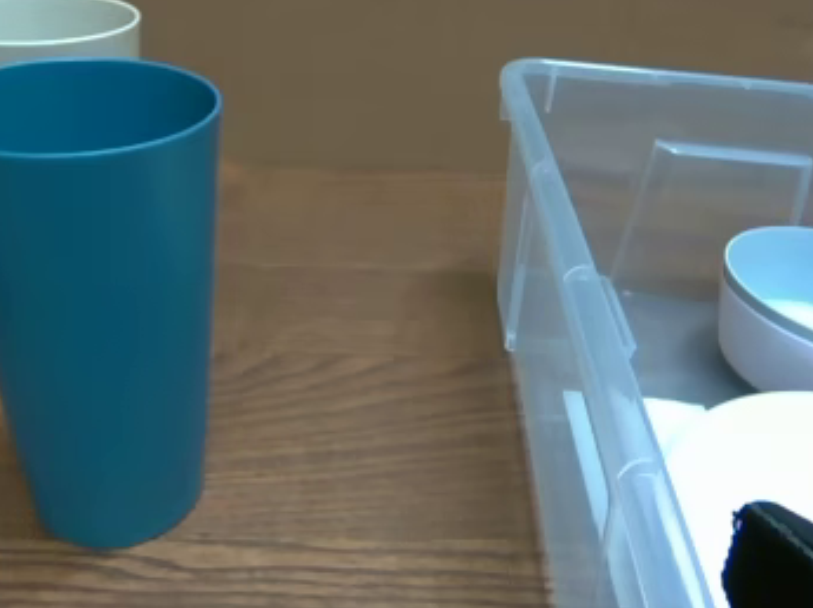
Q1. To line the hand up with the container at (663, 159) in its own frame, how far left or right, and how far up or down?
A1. It's 17.1 cm to the right and 6.7 cm down in the gripper's frame.

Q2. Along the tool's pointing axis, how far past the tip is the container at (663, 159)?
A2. 33.9 cm along the approach axis.

